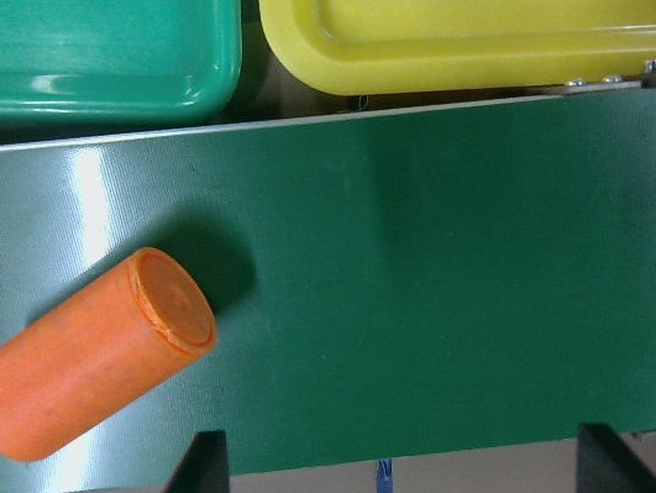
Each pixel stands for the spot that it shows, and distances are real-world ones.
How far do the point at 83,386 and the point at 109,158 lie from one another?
82 mm

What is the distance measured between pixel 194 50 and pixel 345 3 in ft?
0.244

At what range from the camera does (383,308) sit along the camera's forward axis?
0.767ft

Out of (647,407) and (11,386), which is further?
(647,407)

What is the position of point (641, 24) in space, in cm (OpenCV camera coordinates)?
(15.2, -10.8, 26.9)

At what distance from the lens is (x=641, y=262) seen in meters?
0.229

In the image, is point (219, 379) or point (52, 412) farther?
point (219, 379)

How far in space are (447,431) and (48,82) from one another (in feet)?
0.789

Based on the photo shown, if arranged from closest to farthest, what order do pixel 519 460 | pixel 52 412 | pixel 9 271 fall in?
pixel 52 412, pixel 9 271, pixel 519 460

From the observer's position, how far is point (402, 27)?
26.9 cm

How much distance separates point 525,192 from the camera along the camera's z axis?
0.724 feet

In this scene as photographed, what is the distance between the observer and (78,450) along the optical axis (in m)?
0.251

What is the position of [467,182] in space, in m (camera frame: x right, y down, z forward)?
(0.054, -0.025, 0.220)

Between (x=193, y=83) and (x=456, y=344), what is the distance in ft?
0.540

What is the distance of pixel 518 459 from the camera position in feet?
1.110

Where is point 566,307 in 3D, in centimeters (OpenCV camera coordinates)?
(9.8, 2.5, 23.4)

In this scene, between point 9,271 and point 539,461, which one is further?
point 539,461

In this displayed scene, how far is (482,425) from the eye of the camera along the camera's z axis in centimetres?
24.8

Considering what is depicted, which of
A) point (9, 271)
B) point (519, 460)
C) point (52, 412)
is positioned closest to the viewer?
point (52, 412)

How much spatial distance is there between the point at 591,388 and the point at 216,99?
0.206 m

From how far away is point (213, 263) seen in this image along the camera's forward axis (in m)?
0.228

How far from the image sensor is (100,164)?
0.218m

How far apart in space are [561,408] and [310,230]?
0.134 metres
